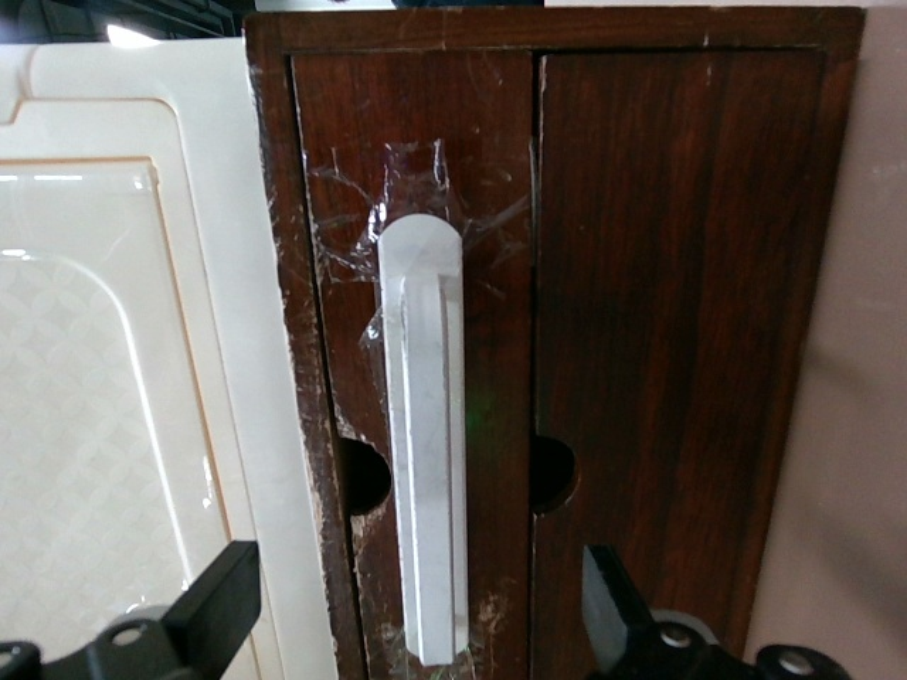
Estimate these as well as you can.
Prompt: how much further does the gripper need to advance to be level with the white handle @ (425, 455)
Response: Close to 3.0 cm.

